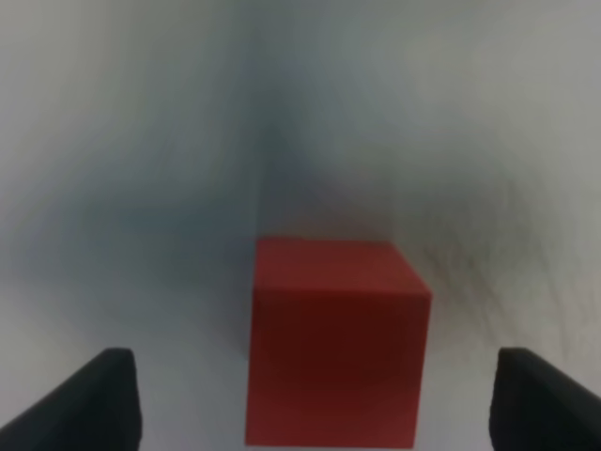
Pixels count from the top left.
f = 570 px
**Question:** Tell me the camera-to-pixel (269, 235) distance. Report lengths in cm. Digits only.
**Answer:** 16.8

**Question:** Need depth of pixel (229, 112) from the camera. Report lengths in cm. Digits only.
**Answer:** 16.0

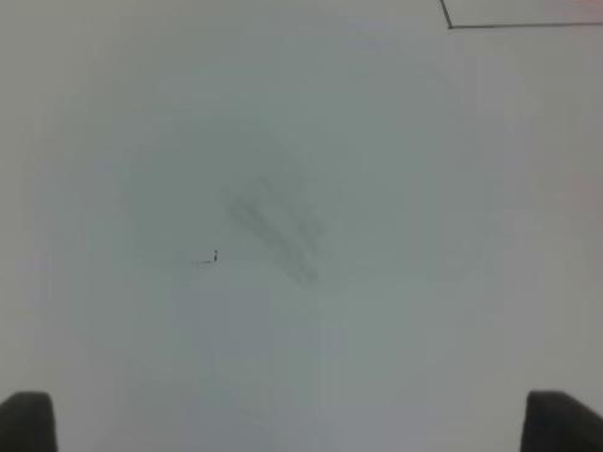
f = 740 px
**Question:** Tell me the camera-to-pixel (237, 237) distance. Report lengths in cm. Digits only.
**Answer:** 40.6

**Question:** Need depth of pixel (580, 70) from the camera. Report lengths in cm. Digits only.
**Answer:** 50.4

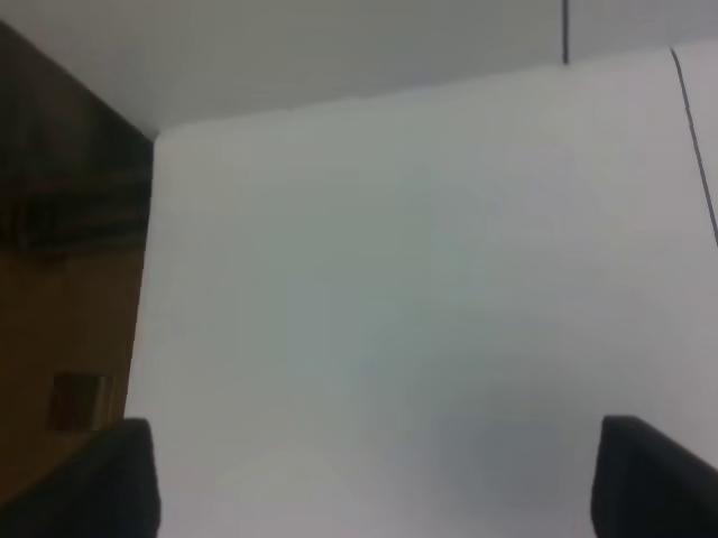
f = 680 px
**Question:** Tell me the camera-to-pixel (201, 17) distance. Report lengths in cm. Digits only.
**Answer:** 49.5

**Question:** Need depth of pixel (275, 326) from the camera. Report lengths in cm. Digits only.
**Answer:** 58.1

